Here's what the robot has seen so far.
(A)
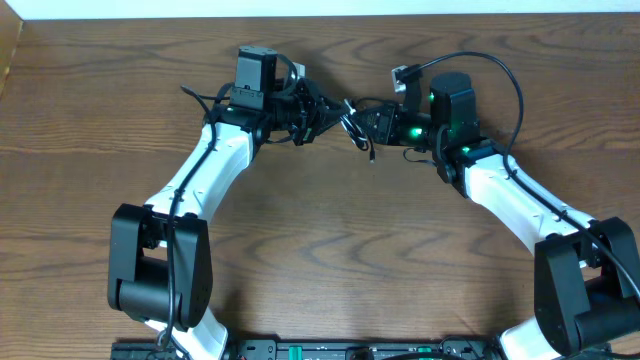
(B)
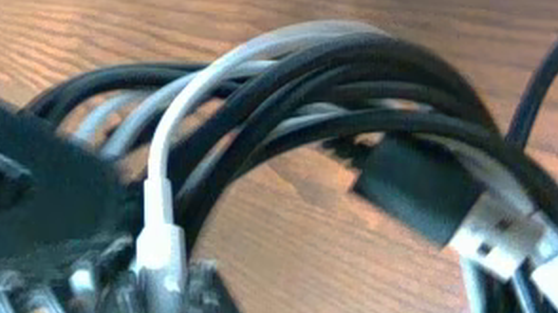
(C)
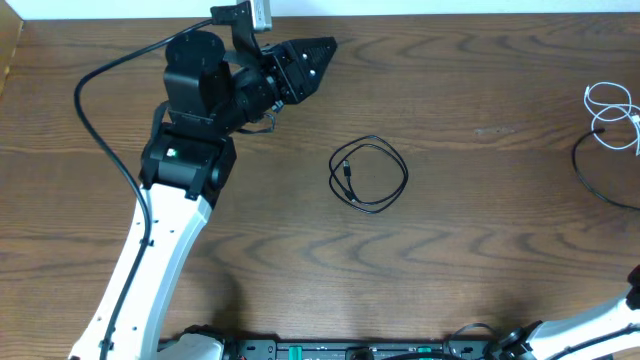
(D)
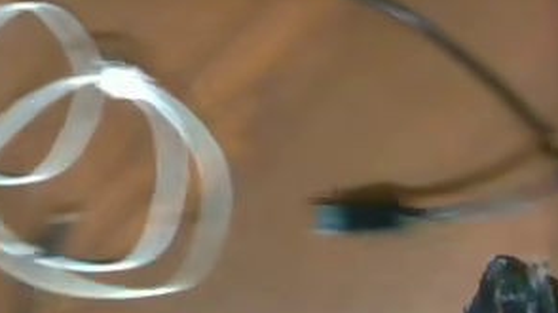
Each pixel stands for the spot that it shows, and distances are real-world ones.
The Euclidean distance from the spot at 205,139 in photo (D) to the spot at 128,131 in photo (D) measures 4.2 cm.
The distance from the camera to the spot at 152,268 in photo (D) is 30.4 cm.
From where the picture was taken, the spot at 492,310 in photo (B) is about 13.4 cm away.
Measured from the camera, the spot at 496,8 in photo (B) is 25.5 cm away.
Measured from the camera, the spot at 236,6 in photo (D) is 30.8 cm away.
